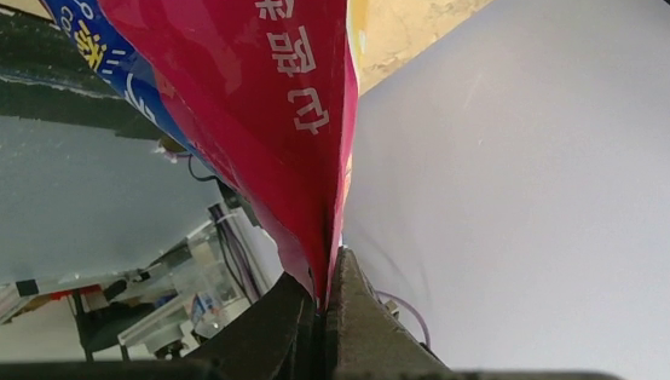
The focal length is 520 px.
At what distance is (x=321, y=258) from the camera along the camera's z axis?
11.6cm

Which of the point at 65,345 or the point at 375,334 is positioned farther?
the point at 65,345

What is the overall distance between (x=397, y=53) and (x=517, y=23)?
0.193 metres

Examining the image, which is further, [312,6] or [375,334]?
[312,6]

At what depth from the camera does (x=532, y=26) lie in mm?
767

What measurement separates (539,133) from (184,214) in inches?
24.27

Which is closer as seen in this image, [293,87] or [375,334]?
[375,334]

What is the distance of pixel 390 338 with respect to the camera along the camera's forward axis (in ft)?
0.269

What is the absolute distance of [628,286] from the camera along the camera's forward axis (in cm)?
71.4

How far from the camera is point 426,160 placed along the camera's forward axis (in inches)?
33.11

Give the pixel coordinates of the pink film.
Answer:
(247,23)

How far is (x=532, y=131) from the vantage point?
2.525ft

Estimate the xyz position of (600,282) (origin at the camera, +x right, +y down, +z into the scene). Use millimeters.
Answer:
(379, 132, 730)

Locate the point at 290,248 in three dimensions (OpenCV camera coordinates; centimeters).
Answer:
(-1.0, 1.3, 11.7)

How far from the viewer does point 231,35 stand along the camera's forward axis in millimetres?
116

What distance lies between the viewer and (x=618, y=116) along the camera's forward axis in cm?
71.8

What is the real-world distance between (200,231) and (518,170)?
0.633 m

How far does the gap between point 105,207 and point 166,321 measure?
3.069ft
